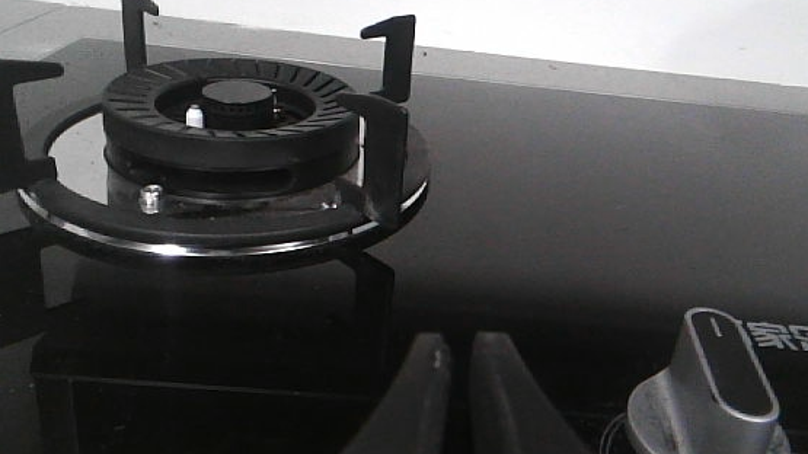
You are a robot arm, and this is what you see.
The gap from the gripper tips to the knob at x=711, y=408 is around 9.0 cm.
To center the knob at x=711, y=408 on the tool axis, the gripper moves 6.2 cm to the right and 4.3 cm down.
